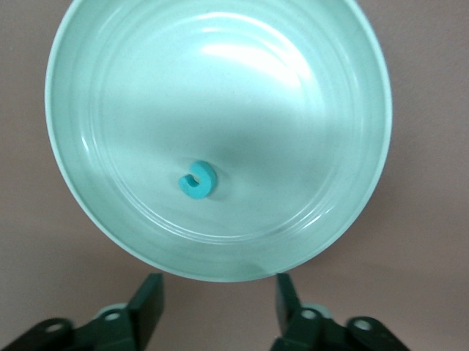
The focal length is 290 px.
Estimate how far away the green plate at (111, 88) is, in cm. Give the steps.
Physical size ≈ 19.6 cm
Opposite edges: (50, 141), (389, 141)
Size in pixels = 389 − 50 = 339 px
Distance from the camera = focal length × physical size / size in pixels = 290 × 19.6 / 339 = 16.8 cm
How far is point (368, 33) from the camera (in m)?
0.142
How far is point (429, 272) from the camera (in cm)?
20.8
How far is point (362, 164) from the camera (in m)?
0.166
